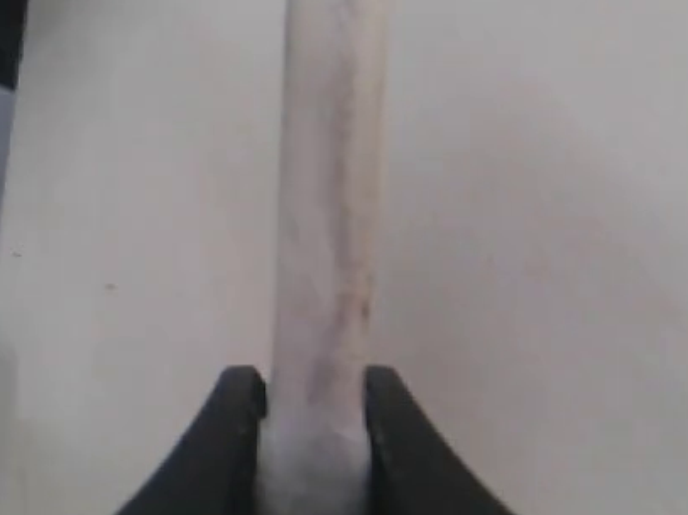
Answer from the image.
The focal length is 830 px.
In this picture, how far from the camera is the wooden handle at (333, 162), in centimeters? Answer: I'd estimate 9.0 cm.
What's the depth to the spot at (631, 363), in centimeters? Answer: About 21.9 cm from the camera.
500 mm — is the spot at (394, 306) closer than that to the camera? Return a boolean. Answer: true
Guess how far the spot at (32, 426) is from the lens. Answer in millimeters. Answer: Depth: 368 mm.
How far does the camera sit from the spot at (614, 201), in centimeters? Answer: It's about 24.7 cm away.
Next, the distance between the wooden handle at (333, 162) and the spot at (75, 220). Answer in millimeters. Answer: ~390 mm
